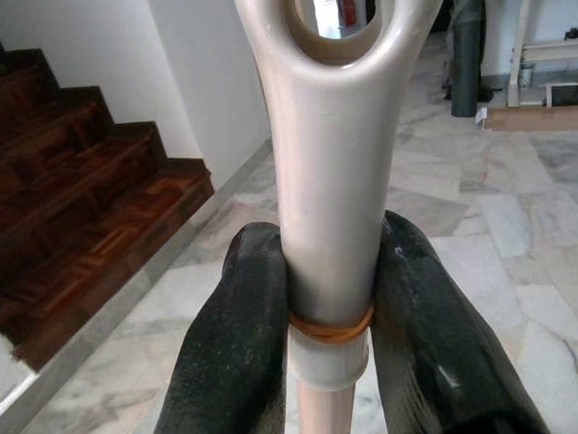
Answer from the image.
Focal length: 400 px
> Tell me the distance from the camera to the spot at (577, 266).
About 1.076 m
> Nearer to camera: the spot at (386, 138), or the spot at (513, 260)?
The spot at (386, 138)
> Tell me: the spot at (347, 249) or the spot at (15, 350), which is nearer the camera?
The spot at (347, 249)
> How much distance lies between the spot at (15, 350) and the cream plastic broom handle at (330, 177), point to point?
About 1.218 m
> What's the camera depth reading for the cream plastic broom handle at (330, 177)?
About 0.066 m
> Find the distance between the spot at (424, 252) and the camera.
About 0.080 m
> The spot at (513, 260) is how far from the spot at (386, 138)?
About 1.267 m
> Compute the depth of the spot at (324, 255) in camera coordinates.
About 0.074 m
